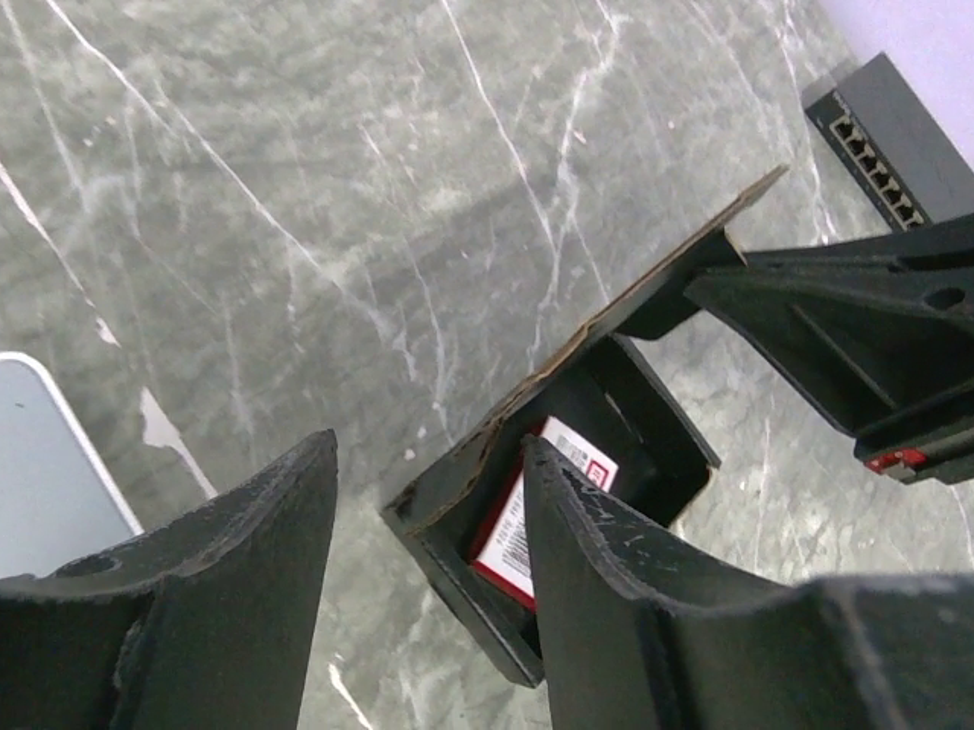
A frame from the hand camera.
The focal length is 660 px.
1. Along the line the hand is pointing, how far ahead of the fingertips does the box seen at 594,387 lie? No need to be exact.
11 cm
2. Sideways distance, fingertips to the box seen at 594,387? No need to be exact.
Right by 7 cm
